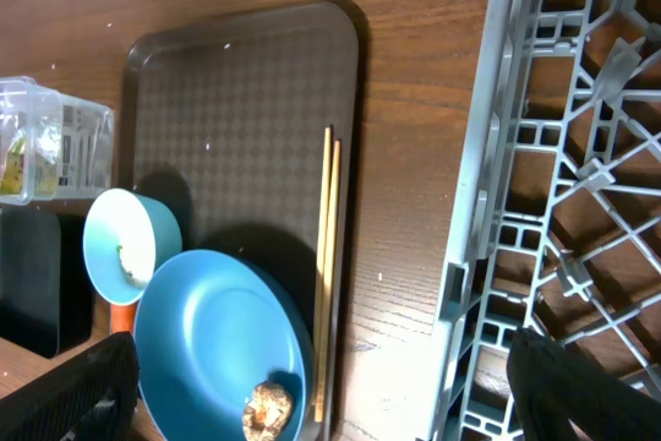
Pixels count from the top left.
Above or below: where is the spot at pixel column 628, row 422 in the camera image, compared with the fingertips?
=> below
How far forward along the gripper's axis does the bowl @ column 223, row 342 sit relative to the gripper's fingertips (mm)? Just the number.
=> 236
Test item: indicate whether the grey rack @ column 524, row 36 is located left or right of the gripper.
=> right
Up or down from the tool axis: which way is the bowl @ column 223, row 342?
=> down
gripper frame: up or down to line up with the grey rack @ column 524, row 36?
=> up
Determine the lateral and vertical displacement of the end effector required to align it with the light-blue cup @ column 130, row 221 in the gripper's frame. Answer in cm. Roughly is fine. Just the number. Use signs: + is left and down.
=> (+22, +12)
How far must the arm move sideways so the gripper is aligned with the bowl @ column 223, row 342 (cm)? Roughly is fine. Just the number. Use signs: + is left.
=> +10
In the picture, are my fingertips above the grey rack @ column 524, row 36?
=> no
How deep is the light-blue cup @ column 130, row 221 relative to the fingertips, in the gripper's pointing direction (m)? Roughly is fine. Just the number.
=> 0.33
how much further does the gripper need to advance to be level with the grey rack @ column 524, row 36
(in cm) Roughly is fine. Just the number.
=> 18
